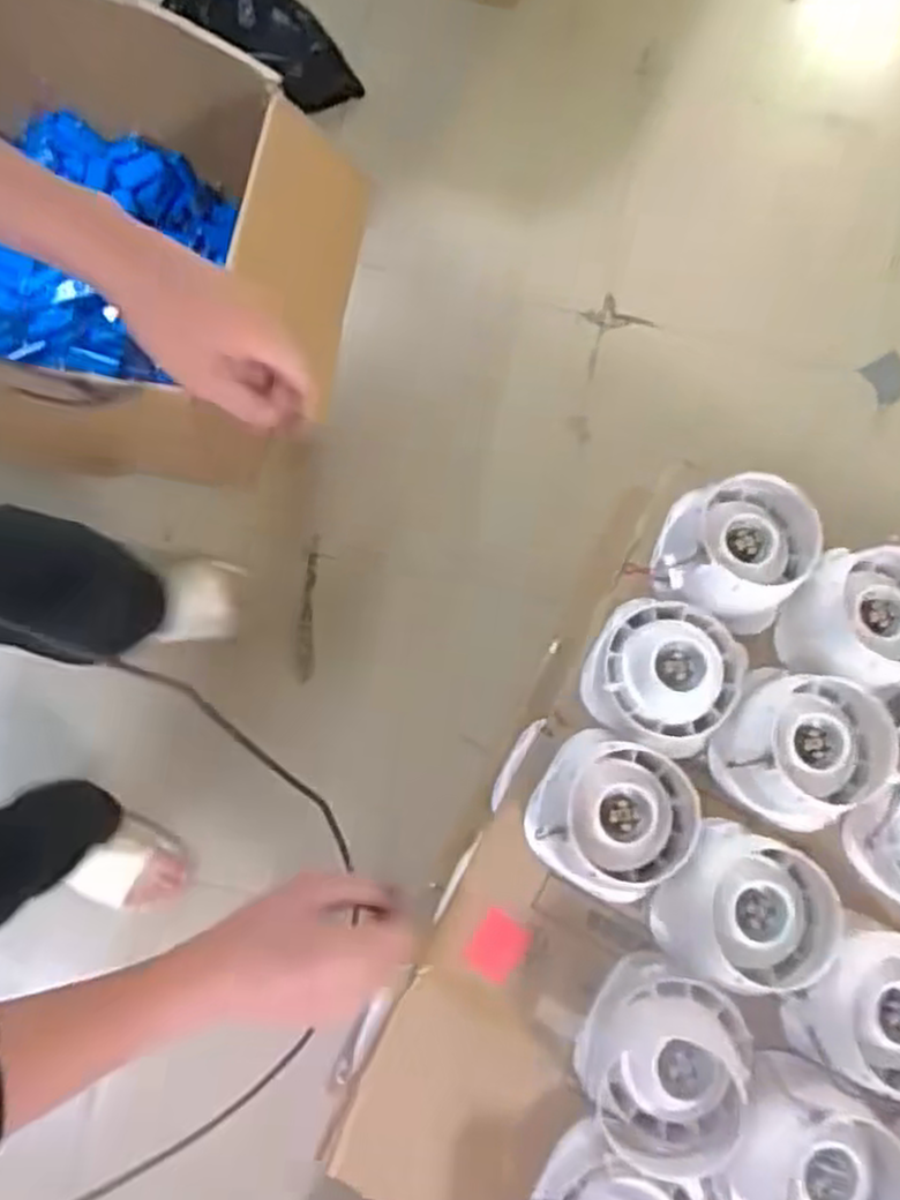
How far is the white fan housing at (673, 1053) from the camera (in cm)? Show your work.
Edge pixels: (658, 955), (658, 1179)
True span ≈ 19.0 cm
Span in the image = 1179 - 955 = 224 px
Focal length ≈ 880 px
Distance = focal length × true span / span in the image = 880 × 19.0 / 224 = 74.6 cm
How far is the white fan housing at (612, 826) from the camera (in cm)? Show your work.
Edge pixels: (540, 778), (684, 864)
True span ≈ 14.9 cm
Span in the image = √((684 - 540)² + (864 - 778)²) = 168 px
Distance = focal length × true span / span in the image = 880 × 14.9 / 168 = 78.0 cm
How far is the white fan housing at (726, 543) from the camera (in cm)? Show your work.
Edge pixels: (778, 476), (704, 612)
True span ≈ 15.0 cm
Span in the image = √((778 - 704)² + (612 - 476)²) = 155 px
Distance = focal length × true span / span in the image = 880 × 15.0 / 155 = 85.2 cm
